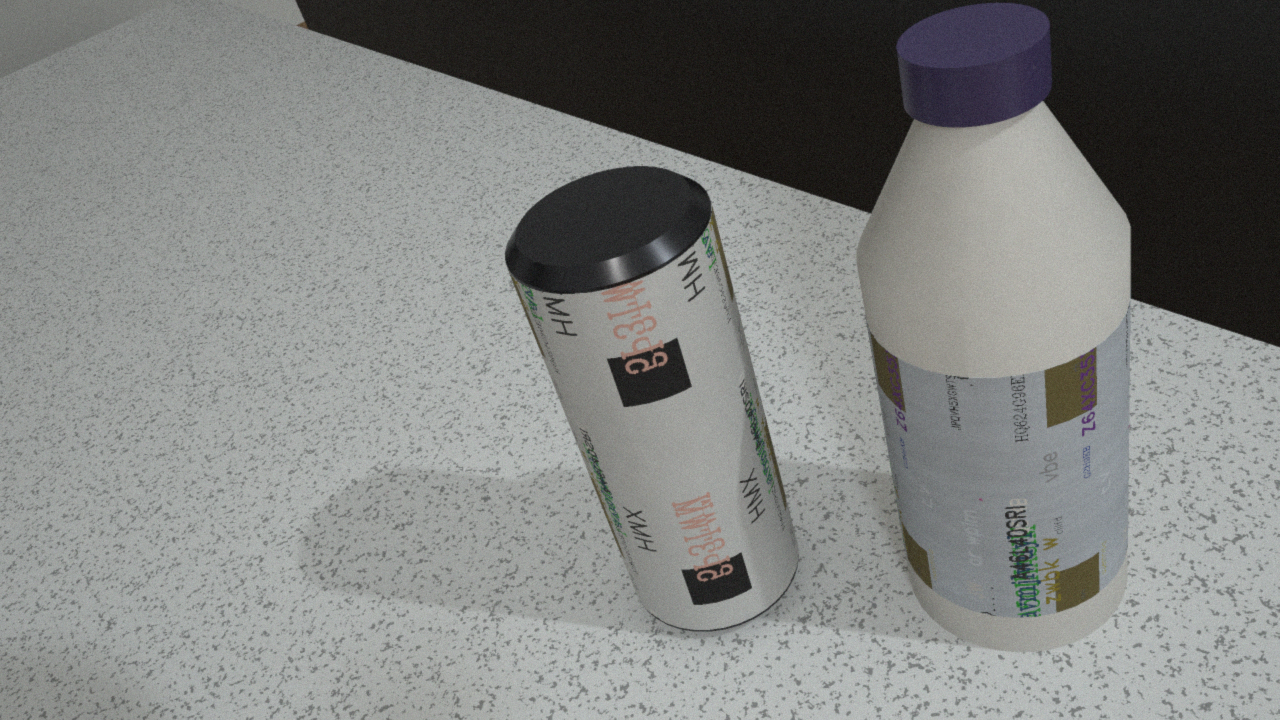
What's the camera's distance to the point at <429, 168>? 0.650 m
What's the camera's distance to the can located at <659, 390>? 0.270 m
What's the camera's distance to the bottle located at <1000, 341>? 0.234 m
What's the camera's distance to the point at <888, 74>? 0.580 m
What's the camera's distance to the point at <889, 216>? 0.244 m
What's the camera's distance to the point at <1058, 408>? 0.246 m
